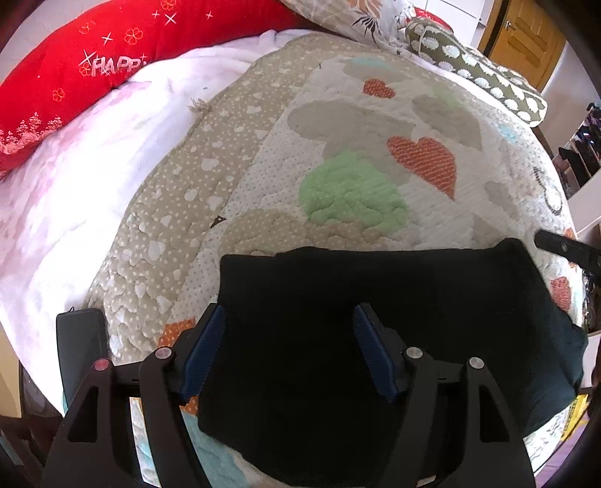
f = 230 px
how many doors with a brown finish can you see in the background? there is one brown door in the background.
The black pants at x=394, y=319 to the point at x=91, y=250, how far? 282 mm
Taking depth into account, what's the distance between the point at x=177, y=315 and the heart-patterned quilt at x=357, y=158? 213 mm
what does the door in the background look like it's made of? brown wood
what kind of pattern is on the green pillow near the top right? it has rows of pale, whitish rounded shapes on a dark green background.
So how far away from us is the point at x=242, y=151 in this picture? 213 mm
